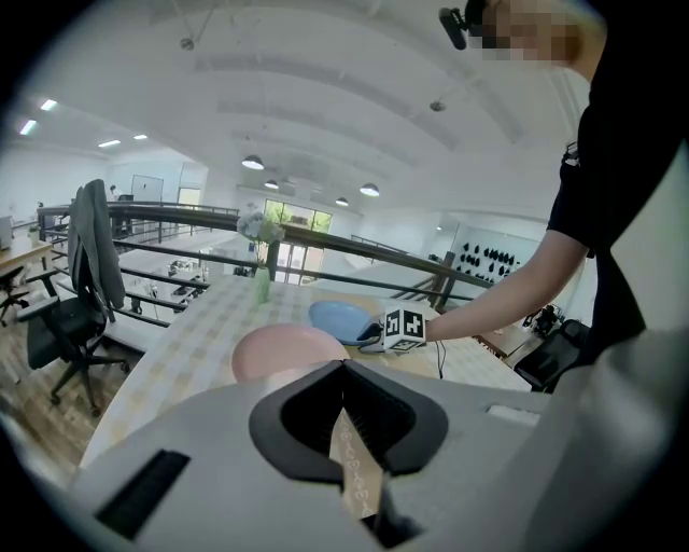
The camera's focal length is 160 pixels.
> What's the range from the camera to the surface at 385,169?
Approx. 3995 mm.
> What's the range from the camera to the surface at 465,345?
Approx. 601 mm.
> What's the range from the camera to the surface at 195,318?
Approx. 361 mm.
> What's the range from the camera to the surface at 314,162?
Approx. 4152 mm.
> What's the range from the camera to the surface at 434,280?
Approx. 3084 mm.
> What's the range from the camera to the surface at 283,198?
Approx. 5390 mm.
